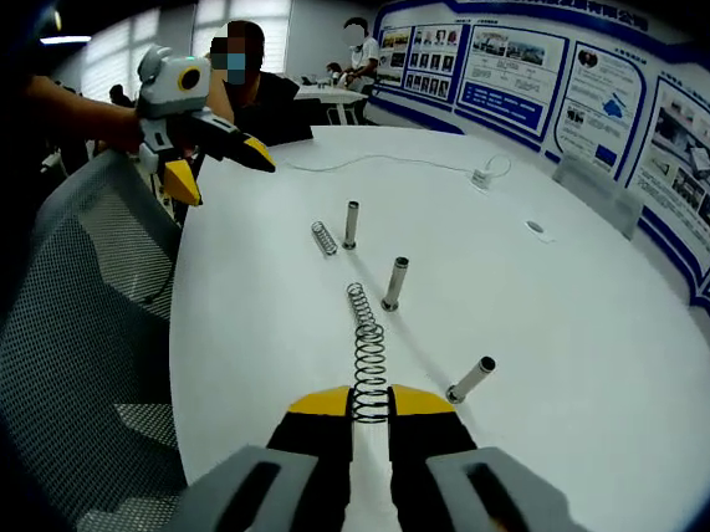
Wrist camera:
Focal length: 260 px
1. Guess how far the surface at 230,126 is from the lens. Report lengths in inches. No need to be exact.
10 inches.
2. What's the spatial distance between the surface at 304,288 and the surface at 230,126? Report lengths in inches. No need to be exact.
8 inches.
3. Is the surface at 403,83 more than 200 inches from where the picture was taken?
Nope.
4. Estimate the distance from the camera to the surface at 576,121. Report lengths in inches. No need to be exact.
49 inches.
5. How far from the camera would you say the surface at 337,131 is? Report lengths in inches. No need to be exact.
29 inches.
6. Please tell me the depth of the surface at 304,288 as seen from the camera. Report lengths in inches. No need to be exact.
10 inches.
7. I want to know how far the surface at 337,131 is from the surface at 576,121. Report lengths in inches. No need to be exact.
78 inches.
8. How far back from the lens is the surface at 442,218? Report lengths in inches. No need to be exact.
16 inches.
